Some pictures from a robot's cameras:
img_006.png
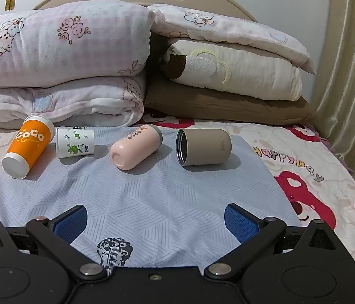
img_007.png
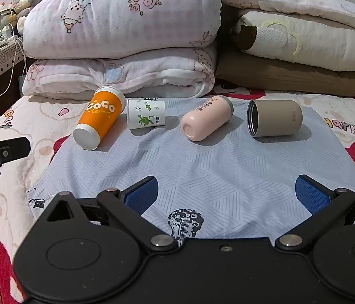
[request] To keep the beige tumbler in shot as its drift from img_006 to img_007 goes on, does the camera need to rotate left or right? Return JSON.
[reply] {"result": "right"}
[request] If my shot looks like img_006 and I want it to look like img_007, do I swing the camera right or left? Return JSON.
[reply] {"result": "left"}
